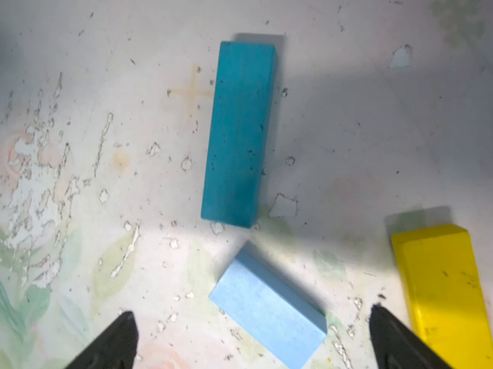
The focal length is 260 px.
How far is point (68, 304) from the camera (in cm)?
18.6
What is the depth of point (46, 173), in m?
0.186
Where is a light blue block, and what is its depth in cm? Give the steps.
Position in the image: (267, 312)
Edges: (249, 333), (294, 282)
Span in pixels = √((294 − 249)² + (333 − 282)²) = 68 px
True span ≈ 3.6 cm
Distance from the camera = focal length × true span ÷ span in pixels = 260 × 3.6 ÷ 68 = 13.8 cm
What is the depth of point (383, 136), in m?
0.134
